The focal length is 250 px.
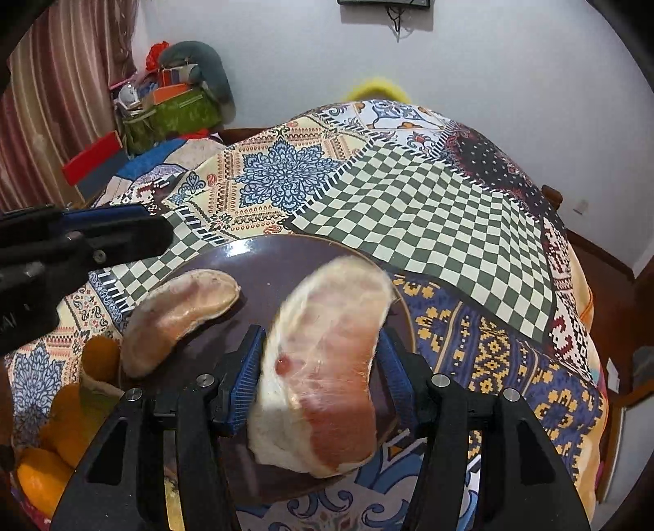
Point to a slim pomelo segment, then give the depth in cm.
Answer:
[180, 315], 15.3 cm

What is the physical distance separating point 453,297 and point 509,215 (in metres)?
0.162

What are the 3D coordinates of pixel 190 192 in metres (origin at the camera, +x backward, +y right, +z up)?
(-0.278, -0.162, 0.099)

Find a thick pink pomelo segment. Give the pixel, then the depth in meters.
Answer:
(327, 368), 0.101 meters

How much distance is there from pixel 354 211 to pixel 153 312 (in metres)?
0.196

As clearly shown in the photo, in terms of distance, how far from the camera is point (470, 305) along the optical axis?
16.5 cm

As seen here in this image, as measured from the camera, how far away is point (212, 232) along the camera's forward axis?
0.234 meters

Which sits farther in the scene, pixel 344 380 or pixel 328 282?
pixel 328 282

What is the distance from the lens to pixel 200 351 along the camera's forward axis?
0.149 m

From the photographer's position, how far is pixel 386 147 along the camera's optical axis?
0.304m

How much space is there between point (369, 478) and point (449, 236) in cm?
20.2

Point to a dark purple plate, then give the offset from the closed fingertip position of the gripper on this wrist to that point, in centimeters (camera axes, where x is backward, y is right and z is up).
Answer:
(286, 260), offset (-6.3, -2.6, 4.4)

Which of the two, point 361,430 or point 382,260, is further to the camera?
point 382,260

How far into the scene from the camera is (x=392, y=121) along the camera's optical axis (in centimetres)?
32.8

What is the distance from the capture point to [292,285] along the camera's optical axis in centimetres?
17.8

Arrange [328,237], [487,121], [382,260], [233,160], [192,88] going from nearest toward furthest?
[382,260] < [328,237] < [233,160] < [487,121] < [192,88]

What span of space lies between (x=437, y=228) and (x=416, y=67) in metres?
1.081

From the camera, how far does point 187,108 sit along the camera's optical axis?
3.537 ft

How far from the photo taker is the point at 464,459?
0.041 metres

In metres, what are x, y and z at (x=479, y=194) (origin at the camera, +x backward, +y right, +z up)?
(-0.256, 0.196, 0.094)
